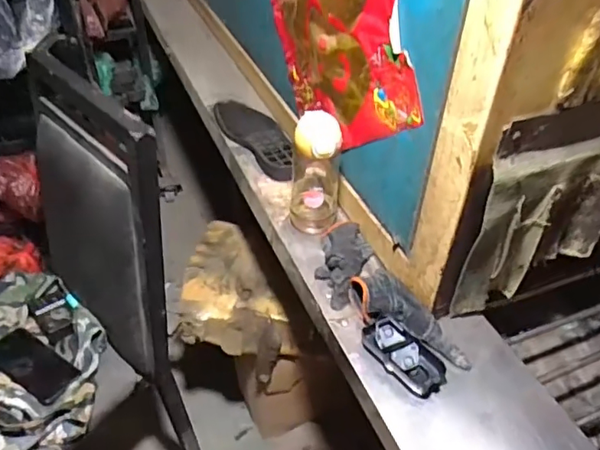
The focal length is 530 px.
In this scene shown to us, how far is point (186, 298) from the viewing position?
44.37 inches

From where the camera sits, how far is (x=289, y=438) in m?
1.271

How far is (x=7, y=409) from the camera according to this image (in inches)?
32.63

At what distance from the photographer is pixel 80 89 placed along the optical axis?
2.599 feet

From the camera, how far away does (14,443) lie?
2.659ft

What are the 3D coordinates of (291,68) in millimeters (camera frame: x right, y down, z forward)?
(-16, -284, 966)

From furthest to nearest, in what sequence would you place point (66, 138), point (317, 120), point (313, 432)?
point (313, 432) > point (66, 138) > point (317, 120)

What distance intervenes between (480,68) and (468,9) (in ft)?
0.184

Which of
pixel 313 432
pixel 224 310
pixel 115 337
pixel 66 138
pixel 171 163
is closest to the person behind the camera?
pixel 66 138

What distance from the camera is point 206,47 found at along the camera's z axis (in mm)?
1434

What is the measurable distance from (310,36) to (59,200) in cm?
53.0

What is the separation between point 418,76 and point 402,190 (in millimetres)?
156

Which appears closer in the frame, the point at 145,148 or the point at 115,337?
the point at 145,148

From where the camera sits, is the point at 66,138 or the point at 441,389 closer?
the point at 441,389

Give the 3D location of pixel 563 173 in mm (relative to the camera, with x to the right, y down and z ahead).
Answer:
(303, -59, 611)

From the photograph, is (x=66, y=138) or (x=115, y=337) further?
(x=115, y=337)

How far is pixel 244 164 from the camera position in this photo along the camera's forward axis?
998 mm

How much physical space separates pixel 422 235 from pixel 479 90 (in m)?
0.218

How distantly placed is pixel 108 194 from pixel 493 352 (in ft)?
1.954

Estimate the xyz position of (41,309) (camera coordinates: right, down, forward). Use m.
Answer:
(-0.483, 0.158, 0.996)

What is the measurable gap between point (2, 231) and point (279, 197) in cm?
85.4

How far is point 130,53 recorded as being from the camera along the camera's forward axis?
178.1 centimetres

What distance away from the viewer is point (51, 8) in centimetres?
105.0
